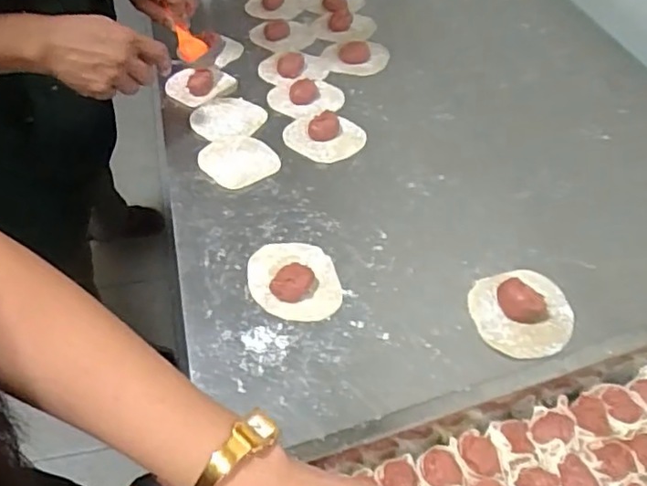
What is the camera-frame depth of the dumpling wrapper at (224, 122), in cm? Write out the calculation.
Opposite edges: (189, 124), (267, 113)
Actual size parallel to the image plane ≈ 9.4 cm
Size in pixels = √((267 - 189)² + (124 - 113)²) = 79 px
Focal length ≈ 620 px
Depth = focal length · actual size / size in pixels = 620 · 9.4 / 79 = 73.8 cm
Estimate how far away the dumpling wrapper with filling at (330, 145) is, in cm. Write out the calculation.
Opposite edges: (292, 121), (356, 153)
Actual size parallel to the image plane ≈ 8.2 cm
Size in pixels = √((356 - 292)² + (153 - 121)²) = 72 px
Depth = focal length · actual size / size in pixels = 620 · 8.2 / 72 = 70.6 cm
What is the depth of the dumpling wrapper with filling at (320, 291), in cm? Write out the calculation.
Opposite edges: (247, 284), (341, 284)
Actual size parallel to the image plane ≈ 8.5 cm
Size in pixels = 341 - 247 = 94 px
Depth = focal length · actual size / size in pixels = 620 · 8.5 / 94 = 56.1 cm
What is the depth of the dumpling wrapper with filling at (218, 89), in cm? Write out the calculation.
Opposite edges: (164, 87), (236, 87)
Actual size parallel to the image plane ≈ 9.1 cm
Size in pixels = 236 - 164 = 72 px
Depth = focal length · actual size / size in pixels = 620 · 9.1 / 72 = 78.4 cm
